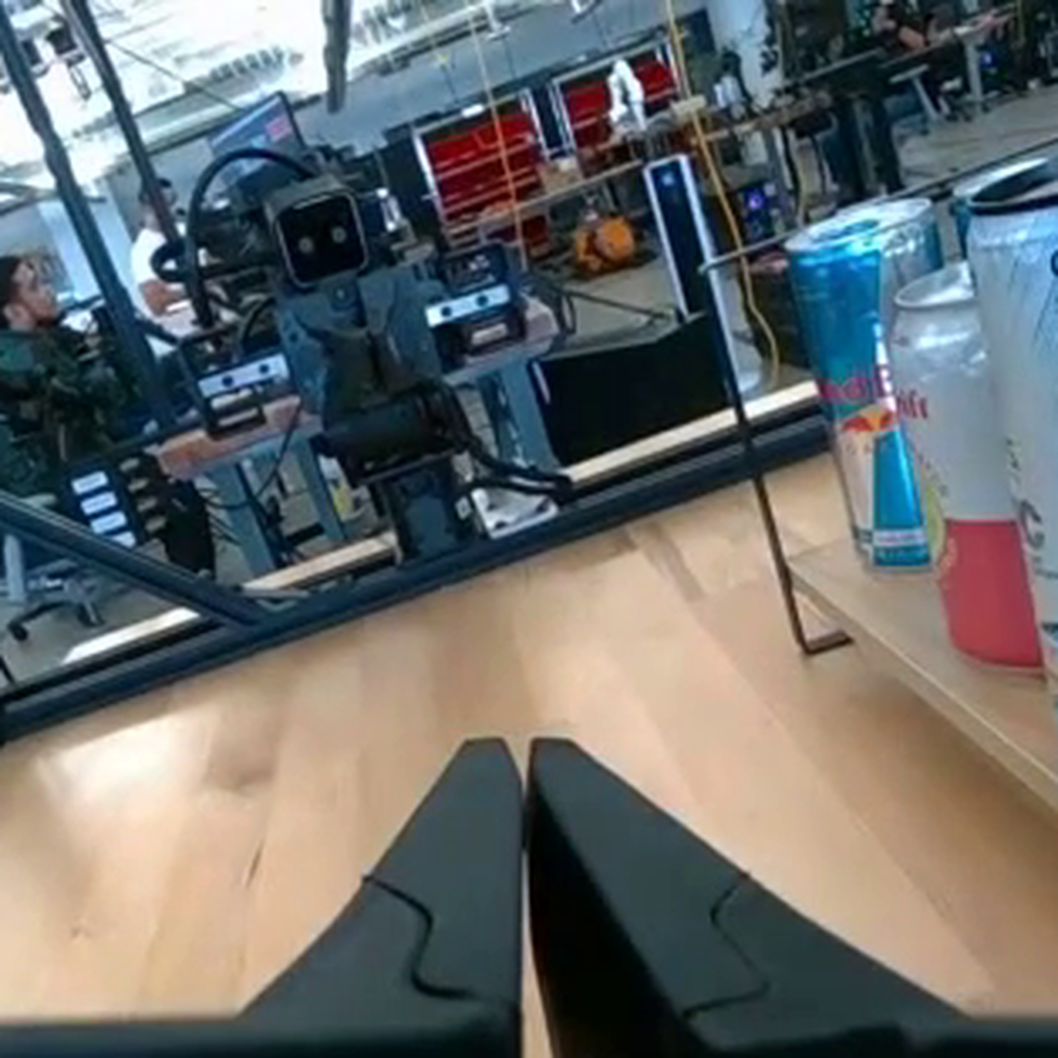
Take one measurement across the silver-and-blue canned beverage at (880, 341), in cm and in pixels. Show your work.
Real size ≈ 13.9 cm
Edges: (856, 208), (921, 566)
Size in pixels = sqrt((921 - 856)^2 + (566 - 208)^2) = 364 px
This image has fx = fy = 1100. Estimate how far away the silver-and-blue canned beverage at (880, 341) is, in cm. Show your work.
Depth = focal length * real size / size in pixels = 1100 * 13.9 / 364 = 42.0 cm
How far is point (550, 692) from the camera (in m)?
0.555
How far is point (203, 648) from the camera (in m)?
0.779
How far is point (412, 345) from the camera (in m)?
0.573
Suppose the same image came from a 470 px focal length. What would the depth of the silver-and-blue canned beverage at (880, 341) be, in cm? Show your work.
Depth = focal length * real size / size in pixels = 470 * 13.9 / 364 = 17.9 cm
